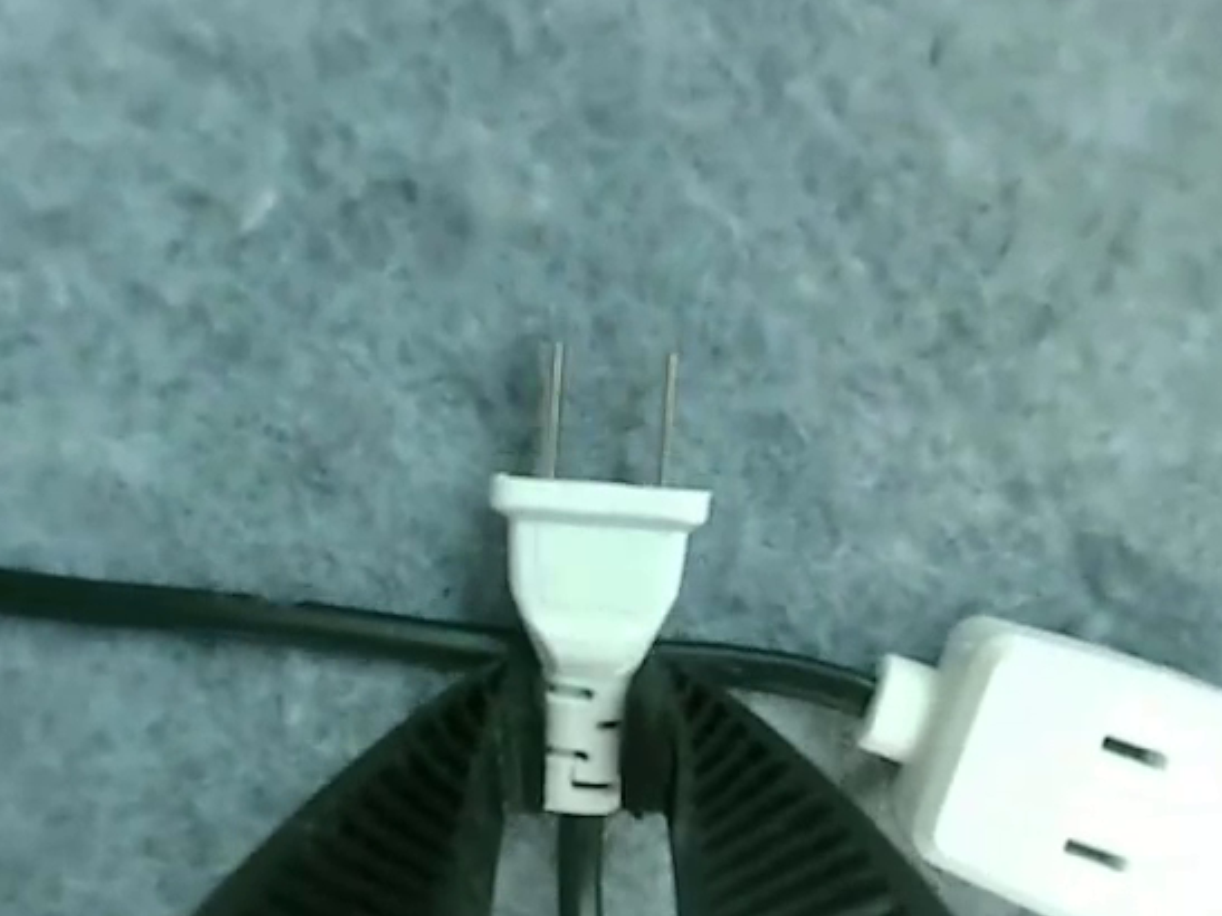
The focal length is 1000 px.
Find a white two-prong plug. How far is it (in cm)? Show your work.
Pixel: (595, 548)
Opposite edges: (512, 593), (684, 562)
Span in the image = √((684 − 512)² + (593 − 562)²) = 175 px
Real span ≈ 1.8 cm
Depth = focal length × real span / span in the image = 1000 × 1.8 / 175 = 10.3 cm
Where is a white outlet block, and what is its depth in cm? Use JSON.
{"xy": [1118, 798], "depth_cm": 11.1}
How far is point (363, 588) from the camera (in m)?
0.118
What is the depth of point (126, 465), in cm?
11.5
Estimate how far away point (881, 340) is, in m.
0.120
